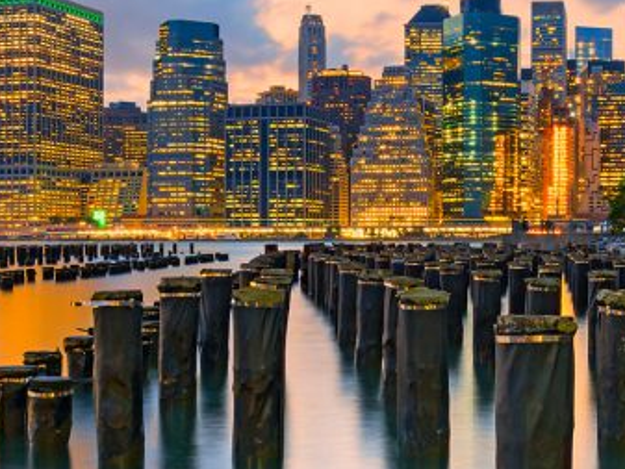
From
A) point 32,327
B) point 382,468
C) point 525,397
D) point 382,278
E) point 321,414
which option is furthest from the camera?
point 32,327

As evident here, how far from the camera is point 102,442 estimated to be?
1368 cm

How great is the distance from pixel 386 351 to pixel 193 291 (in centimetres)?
500

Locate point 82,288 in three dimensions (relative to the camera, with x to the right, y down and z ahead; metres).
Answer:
(-10.76, 2.59, 59.84)

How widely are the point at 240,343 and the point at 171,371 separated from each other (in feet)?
13.3

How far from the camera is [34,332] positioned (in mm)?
33681

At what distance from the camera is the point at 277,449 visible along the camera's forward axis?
13948 millimetres

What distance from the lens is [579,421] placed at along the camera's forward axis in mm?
15687

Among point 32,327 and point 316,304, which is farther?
point 316,304

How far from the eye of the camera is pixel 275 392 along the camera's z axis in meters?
14.1

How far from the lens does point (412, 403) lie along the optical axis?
43.8 feet

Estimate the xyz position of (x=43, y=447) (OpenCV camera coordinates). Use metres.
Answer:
(-3.03, 2.43, 14.36)

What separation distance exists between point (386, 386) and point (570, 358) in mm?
10161

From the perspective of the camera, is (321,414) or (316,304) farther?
(316,304)

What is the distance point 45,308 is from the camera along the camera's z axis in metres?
44.5

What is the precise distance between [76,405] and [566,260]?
35.1m

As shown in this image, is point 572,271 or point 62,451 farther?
point 572,271

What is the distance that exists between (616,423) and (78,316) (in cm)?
2871

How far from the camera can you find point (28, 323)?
37.2 metres

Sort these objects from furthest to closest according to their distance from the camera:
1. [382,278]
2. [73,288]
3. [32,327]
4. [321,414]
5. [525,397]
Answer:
[73,288] > [32,327] > [382,278] > [321,414] > [525,397]

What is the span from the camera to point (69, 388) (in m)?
14.7

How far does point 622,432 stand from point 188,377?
6.45m

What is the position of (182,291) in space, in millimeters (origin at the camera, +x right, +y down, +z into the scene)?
(-1630, 742, 15974)
